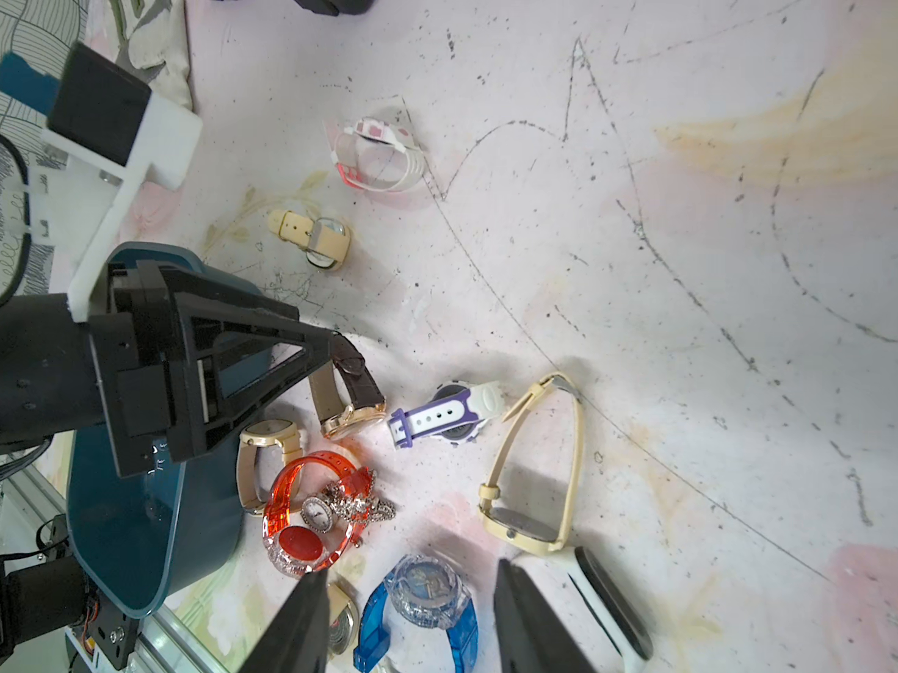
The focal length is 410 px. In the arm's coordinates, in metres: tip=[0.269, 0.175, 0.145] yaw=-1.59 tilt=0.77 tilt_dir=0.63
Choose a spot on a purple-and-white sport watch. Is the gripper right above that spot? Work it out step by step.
Purple-and-white sport watch: at (439, 412)
Where the gripper would land: (541, 496)
Offset right in the image ≈ -0.040 m
Offset up in the image ≈ 0.039 m
Image right, in the arm's axes = (cos(yaw), sin(yaw)) = (cos(-1.59), sin(-1.59)) = (-0.019, -1.000)
Image up, in the arm's axes = (-sin(yaw), cos(yaw)) = (1.000, -0.019)
Move = offset right * image right + offset up * image up = -0.040 * (-0.019, -1.000) + 0.039 * (1.000, -0.019) = (0.040, 0.039) m
Target = tip + move = (0.269, 0.175) + (0.040, 0.039) = (0.309, 0.214) m
Length of the move = sqrt(0.040^2 + 0.039^2) = 0.056 m
Lined up (within 0.02 m)? 0.056 >= 0.02, so no
